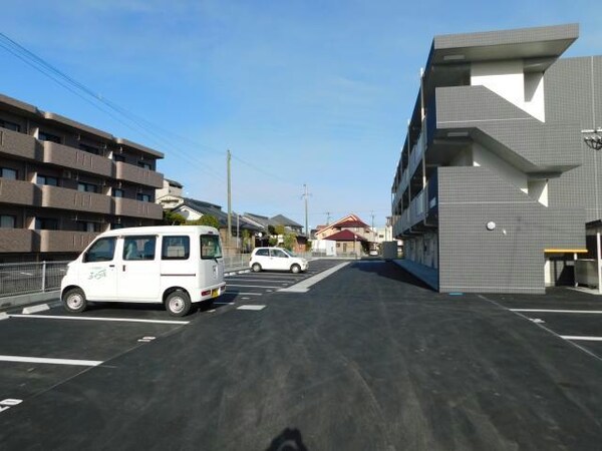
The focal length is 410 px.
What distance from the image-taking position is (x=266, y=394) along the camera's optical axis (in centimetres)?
466

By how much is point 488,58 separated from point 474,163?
12.1ft

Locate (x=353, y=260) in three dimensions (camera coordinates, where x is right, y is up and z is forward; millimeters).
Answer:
(6187, -4066, 47688)

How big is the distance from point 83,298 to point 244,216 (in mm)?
47931

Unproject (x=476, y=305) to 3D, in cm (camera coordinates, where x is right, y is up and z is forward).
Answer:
(477, -217, 1107)

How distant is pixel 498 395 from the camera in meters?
4.63

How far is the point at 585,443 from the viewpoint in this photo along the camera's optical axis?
11.5 feet

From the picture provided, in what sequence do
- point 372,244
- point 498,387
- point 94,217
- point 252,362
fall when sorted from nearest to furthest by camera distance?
1. point 498,387
2. point 252,362
3. point 94,217
4. point 372,244

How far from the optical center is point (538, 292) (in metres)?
13.0

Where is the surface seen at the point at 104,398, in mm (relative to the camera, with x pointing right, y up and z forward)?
(-2206, -1947, 4566)

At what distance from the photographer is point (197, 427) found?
12.6 ft

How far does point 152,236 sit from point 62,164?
18164 mm

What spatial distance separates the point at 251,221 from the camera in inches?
2122

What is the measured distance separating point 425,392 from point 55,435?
3.83 m

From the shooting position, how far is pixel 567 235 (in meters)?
13.3

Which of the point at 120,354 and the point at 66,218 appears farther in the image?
the point at 66,218

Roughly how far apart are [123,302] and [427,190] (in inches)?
460

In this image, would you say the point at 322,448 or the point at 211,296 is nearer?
the point at 322,448

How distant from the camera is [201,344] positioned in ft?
22.8

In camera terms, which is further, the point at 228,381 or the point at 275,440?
the point at 228,381

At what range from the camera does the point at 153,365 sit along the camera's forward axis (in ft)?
19.0

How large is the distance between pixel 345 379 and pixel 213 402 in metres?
1.69

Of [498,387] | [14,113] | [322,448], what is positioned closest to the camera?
[322,448]
